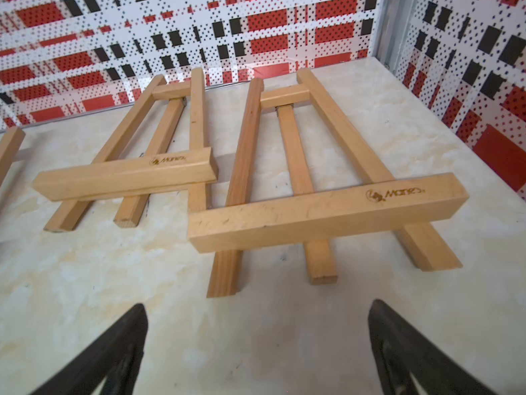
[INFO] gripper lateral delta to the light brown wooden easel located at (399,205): Right 10 centimetres.
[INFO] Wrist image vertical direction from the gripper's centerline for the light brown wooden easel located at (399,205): Up.
